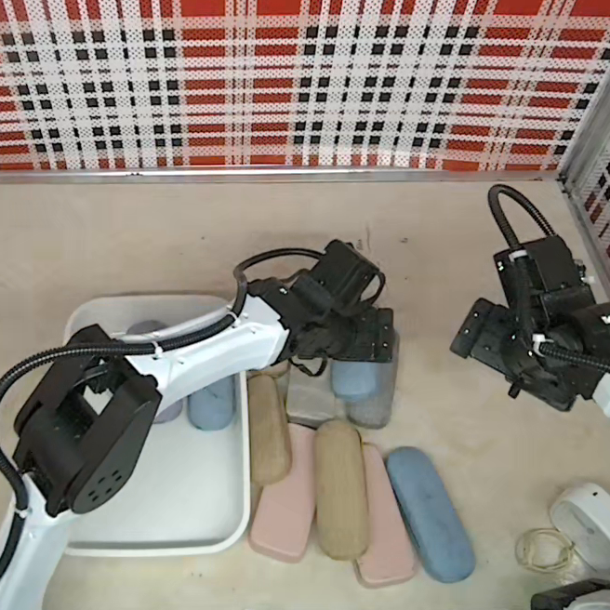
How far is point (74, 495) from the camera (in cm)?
52.7
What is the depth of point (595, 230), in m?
1.20
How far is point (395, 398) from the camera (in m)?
0.95
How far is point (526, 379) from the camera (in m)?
0.68
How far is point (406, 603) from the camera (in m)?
0.80
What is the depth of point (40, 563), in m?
0.60
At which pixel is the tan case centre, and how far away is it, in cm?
(340, 459), 83.0 cm
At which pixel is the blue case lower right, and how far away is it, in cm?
(444, 551), 81.3 cm
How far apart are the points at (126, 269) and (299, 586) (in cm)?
53.8
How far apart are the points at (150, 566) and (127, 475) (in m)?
0.33
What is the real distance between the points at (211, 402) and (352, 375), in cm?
19.3
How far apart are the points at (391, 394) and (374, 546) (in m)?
0.21
